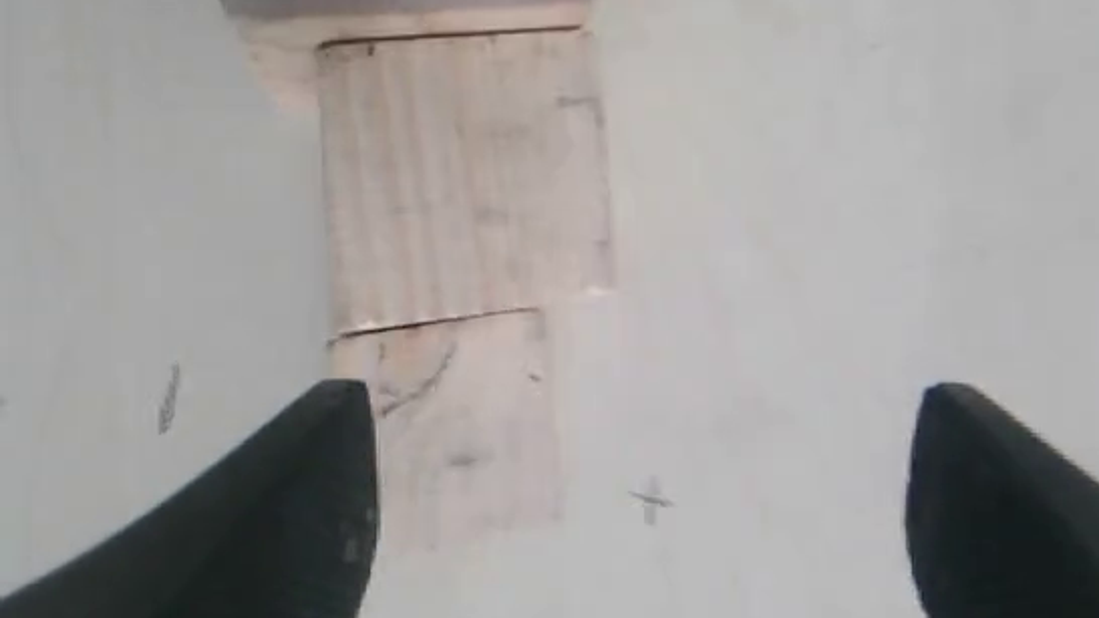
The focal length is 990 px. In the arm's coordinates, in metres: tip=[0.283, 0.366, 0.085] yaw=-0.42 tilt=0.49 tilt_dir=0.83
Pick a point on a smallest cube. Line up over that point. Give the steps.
Smallest cube: at (467, 425)
Where the gripper would land: (551, 368)
Error right in the picture ≈ -0.019 m
Error up in the picture ≈ -0.005 m
Picture right, in the arm's axes = (cos(yaw), sin(yaw)) = (cos(-0.42), sin(-0.42)) = (0.913, -0.408)
Picture up, in the arm's axes = (-sin(yaw), cos(yaw)) = (0.408, 0.913)
Move = error right × picture right + error up × picture up = -0.019 × (0.913, -0.408) + (-0.005) × (0.408, 0.913) = (-0.019, 0.003) m
Goal = tip + move = (0.283, 0.366) + (-0.019, 0.003) = (0.264, 0.369) m
Distance to move = √((-0.019)² + 0.003²) = 0.019 m
Already lined up (within 0.02 m)? 0.019 < 0.02, so yes
